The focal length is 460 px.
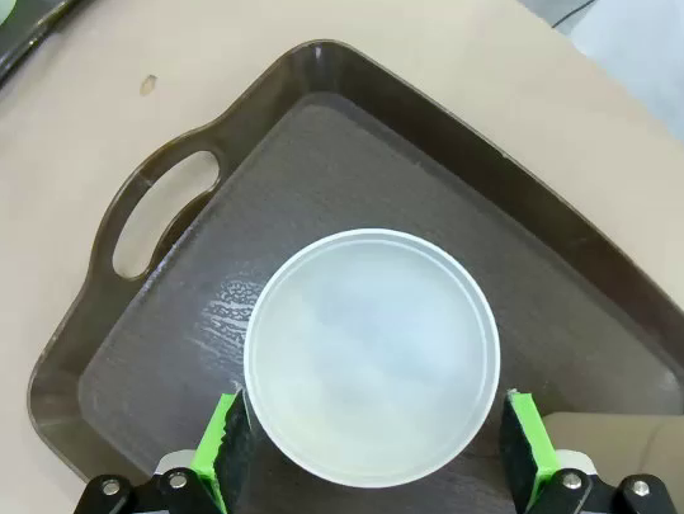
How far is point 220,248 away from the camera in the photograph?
0.822ft

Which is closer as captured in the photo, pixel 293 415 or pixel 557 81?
pixel 293 415

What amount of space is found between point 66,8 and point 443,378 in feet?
1.169

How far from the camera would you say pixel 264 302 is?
0.647 feet

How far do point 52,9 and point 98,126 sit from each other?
10.9cm

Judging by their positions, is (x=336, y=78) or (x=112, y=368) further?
(x=336, y=78)

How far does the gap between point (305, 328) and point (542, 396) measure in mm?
147

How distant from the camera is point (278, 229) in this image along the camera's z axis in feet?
0.836

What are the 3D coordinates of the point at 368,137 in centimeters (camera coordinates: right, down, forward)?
(1.5, -7.1, 26.9)

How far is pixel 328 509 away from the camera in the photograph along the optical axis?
22.5cm

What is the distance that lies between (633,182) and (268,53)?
268 millimetres

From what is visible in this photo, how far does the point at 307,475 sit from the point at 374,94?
0.221 m

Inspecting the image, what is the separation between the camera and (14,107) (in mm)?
261

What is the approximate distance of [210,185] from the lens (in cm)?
25.6

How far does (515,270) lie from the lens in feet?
0.848

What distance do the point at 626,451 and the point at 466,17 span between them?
0.969 ft

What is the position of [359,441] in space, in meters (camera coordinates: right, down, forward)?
(0.007, 0.084, 0.200)

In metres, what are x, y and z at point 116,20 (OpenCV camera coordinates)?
(-0.167, -0.173, 0.279)

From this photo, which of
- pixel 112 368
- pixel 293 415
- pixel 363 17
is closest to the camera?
pixel 293 415

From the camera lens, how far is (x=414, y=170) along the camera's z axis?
0.266m

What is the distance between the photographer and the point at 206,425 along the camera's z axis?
0.755ft

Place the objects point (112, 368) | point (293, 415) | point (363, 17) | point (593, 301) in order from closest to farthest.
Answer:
1. point (293, 415)
2. point (112, 368)
3. point (593, 301)
4. point (363, 17)

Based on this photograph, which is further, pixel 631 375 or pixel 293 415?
pixel 631 375
